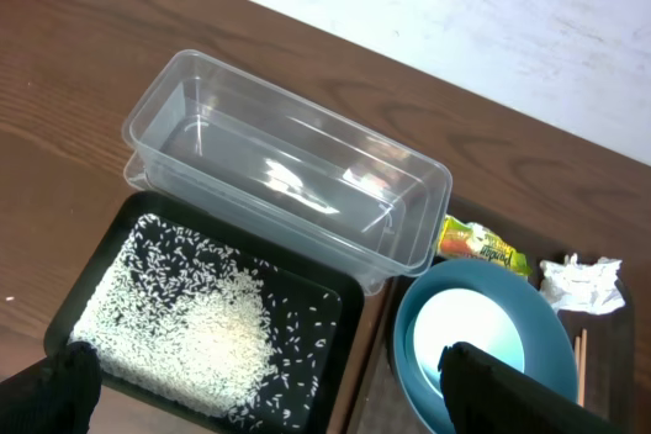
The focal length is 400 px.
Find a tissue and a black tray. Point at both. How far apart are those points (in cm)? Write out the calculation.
Tissue: at (577, 285), depth ≈ 48.0 cm
Black tray: at (147, 202), depth ≈ 45.2 cm
Offset across the image ≈ 52.1 cm
Depth offset = 48.0 − 45.2 = 2.8 cm
Straight-line distance = √(offset across the image² + depth offset²) = √(52.1² + 2.8²) = 52.2 cm
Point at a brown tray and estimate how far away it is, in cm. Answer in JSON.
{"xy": [385, 421], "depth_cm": 41.1}
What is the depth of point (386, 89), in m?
0.584
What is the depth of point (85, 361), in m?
0.092
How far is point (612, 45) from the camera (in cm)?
48.7
